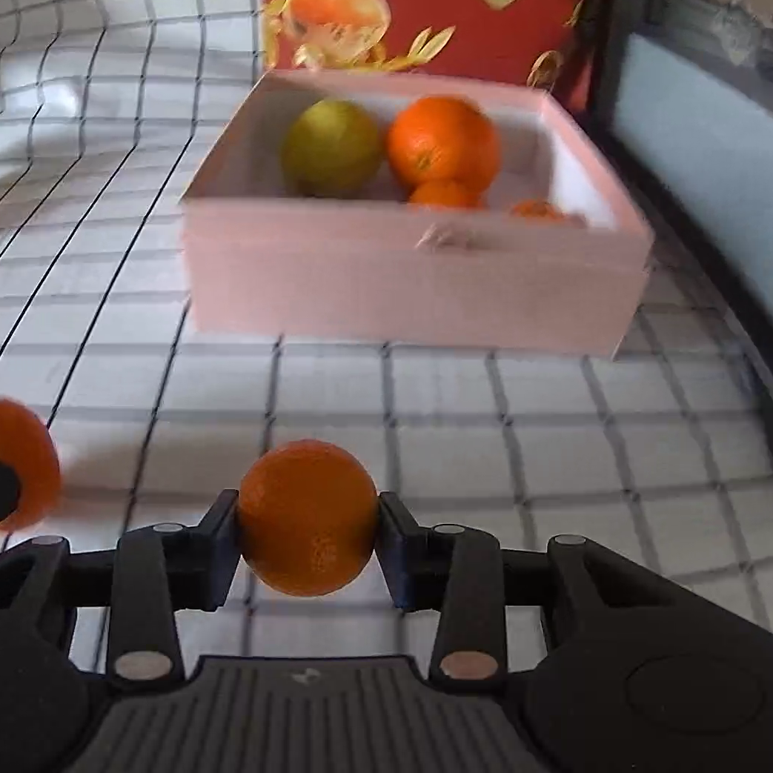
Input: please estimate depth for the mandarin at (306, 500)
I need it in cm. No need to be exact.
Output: About 12 cm from the camera.
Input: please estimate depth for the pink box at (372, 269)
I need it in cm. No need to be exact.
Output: About 21 cm from the camera.
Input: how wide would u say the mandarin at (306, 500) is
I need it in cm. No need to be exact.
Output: Something like 3 cm.
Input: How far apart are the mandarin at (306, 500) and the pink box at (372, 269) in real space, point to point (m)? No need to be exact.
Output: Roughly 0.12 m.
